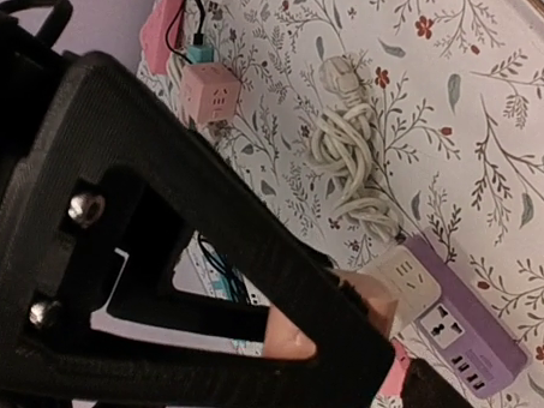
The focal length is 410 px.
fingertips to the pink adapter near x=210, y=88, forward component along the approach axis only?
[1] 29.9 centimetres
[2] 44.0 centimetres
[2]

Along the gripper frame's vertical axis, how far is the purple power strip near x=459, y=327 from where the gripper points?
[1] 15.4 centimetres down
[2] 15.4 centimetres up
[1]

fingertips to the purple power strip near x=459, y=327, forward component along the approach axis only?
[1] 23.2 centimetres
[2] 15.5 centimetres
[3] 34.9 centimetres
[2]

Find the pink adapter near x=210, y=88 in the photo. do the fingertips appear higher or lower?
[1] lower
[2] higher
[1]

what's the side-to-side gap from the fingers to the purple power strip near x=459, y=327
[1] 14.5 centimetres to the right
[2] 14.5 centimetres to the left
[1]

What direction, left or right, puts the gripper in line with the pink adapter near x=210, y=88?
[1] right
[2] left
[2]

